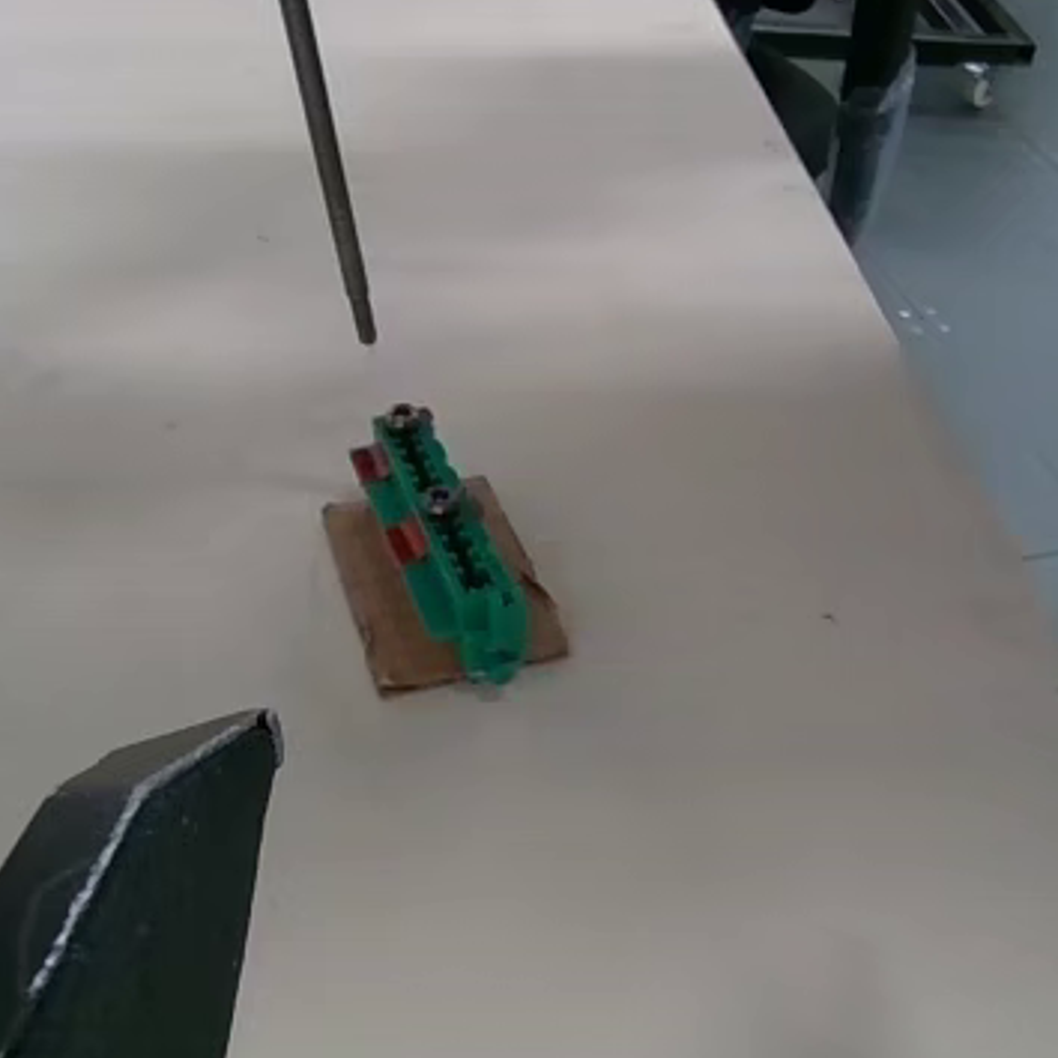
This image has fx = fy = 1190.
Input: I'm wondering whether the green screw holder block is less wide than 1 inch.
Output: yes
